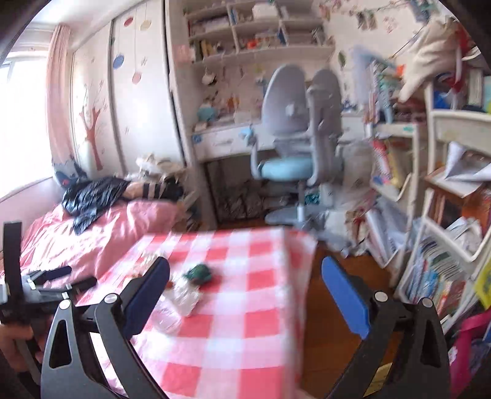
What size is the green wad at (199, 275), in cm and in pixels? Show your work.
True span ≈ 4.3 cm
Endpoints: (192, 267), (207, 283)
Span in pixels = √((207 − 192)² + (283 − 267)²) = 22 px
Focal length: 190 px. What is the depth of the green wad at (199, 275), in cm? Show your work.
Depth = focal length × true span / span in pixels = 190 × 4.3 / 22 = 37.1 cm
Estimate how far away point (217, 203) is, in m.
1.549
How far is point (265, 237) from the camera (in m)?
0.473
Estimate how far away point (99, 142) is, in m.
1.197
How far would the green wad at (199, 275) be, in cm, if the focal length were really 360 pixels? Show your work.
Depth = focal length × true span / span in pixels = 360 × 4.3 / 22 = 70.4 cm
